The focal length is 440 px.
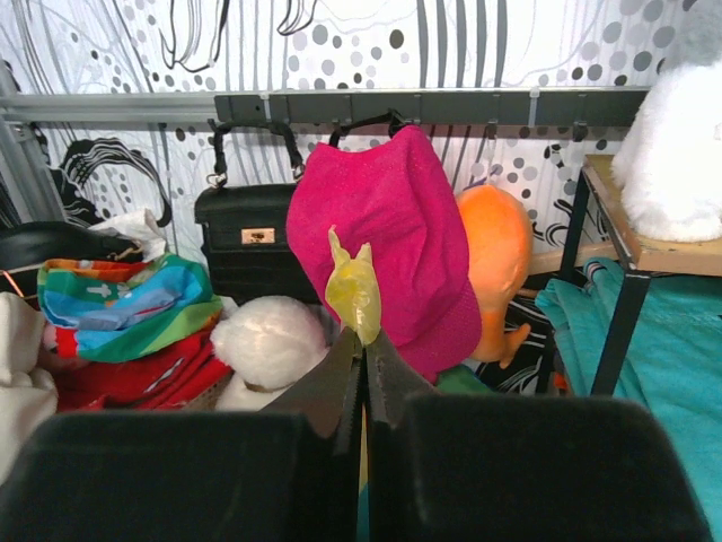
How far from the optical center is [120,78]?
552 mm

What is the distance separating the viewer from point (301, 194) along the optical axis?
0.385 meters

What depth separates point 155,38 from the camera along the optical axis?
512 mm

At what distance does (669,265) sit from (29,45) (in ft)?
2.470

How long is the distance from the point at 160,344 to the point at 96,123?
1.052ft

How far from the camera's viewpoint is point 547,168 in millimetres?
441

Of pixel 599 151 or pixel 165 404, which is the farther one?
pixel 165 404

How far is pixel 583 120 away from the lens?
37.5 cm

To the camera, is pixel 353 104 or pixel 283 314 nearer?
pixel 353 104

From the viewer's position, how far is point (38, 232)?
0.560 m

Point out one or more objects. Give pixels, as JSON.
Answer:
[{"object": "bag", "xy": [353, 285]}]

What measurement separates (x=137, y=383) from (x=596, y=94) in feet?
1.852

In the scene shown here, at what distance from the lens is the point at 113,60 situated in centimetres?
54.2

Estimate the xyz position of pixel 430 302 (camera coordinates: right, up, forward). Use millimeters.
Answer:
(60, -22, 387)

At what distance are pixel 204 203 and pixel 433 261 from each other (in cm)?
29.3

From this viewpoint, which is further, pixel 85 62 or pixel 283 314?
pixel 85 62

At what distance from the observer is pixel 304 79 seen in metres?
0.479

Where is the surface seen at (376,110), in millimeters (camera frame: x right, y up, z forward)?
(13, 162, 424)
